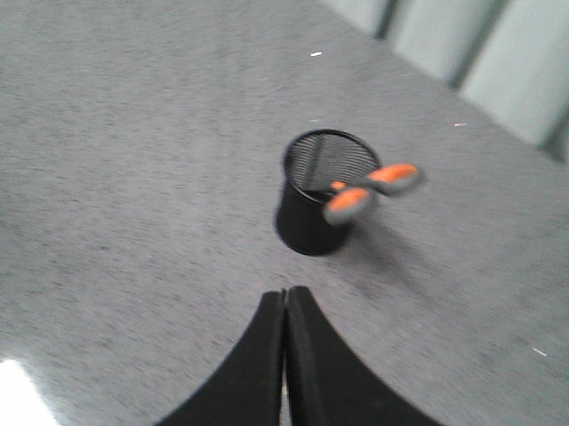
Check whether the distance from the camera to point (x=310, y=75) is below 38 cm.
no

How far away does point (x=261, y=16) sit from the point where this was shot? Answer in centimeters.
67.6 cm

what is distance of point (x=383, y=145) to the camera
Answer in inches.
21.7 in

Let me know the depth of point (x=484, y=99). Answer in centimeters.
58.8 cm

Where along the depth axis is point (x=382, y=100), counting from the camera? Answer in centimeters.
60.1 cm

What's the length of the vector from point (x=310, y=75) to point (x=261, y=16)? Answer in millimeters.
147 mm

